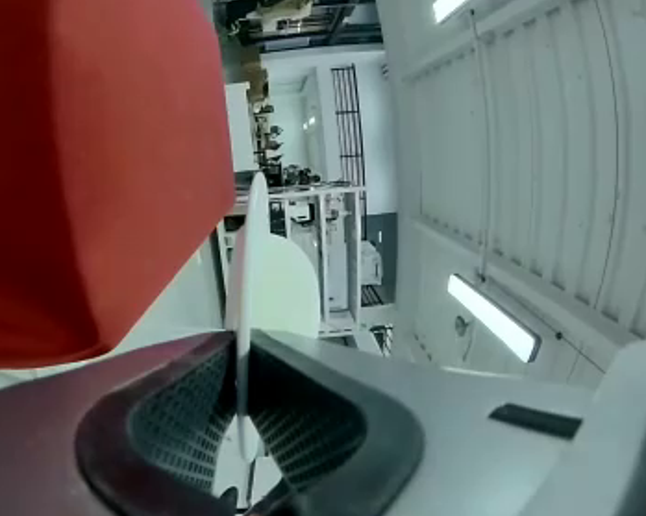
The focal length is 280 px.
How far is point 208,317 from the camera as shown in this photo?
9.049 feet

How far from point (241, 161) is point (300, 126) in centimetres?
504.7

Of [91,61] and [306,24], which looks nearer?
[91,61]

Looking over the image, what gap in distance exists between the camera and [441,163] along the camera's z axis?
2.998 metres

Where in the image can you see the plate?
[239, 263]

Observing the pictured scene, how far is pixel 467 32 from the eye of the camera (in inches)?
69.39

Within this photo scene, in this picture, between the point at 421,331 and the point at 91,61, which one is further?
the point at 421,331

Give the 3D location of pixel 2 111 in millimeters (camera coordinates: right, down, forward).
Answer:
(-225, -97, 96)

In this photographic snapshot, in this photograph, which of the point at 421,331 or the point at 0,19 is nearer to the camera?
the point at 0,19

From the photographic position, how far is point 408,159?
3490mm

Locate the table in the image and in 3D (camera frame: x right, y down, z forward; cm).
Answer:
(49, 80), at (-17.2, -11.1, 9.9)

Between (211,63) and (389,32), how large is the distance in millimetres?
3373

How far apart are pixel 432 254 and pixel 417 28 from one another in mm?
2627

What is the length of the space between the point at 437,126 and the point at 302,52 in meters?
3.461

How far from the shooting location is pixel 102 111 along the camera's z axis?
15.8 cm

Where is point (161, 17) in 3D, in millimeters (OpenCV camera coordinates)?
(-207, -338, 254)

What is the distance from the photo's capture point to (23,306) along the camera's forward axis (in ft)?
0.512

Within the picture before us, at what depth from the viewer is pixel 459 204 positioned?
2848 mm

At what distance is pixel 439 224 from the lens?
3277mm
